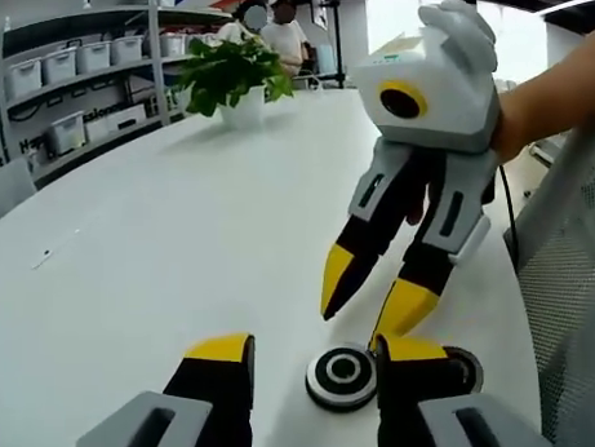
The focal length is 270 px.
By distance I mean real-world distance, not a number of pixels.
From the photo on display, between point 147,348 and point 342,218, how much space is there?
238 mm

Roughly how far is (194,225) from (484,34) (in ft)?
1.121

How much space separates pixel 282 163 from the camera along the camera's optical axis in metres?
0.485

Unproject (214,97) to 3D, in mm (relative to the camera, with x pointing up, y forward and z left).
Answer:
(355, 699, 245)

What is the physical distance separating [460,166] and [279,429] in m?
0.185

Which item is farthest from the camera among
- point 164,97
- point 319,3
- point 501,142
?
point 164,97

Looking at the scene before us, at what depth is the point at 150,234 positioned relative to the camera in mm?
318

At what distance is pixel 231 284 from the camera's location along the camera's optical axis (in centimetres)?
23.3

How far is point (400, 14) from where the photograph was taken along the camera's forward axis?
396.0cm

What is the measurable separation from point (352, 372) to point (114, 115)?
2.643m

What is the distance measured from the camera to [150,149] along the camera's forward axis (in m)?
0.759

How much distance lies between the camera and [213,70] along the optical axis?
0.643 m

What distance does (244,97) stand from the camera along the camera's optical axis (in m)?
0.720

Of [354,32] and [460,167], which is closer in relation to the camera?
[460,167]

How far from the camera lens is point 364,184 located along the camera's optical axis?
185 millimetres

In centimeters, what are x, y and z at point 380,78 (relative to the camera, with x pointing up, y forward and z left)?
(7.3, 11.9, -4.0)

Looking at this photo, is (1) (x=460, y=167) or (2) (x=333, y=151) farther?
(2) (x=333, y=151)

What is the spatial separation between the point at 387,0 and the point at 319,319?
20.018ft

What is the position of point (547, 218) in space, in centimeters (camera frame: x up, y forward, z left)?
(0.1, 18.7, -24.8)

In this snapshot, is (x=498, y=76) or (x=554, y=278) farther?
(x=498, y=76)

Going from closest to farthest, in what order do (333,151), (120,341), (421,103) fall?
(421,103), (120,341), (333,151)

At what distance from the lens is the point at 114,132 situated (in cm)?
185.4

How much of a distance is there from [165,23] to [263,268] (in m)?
3.369
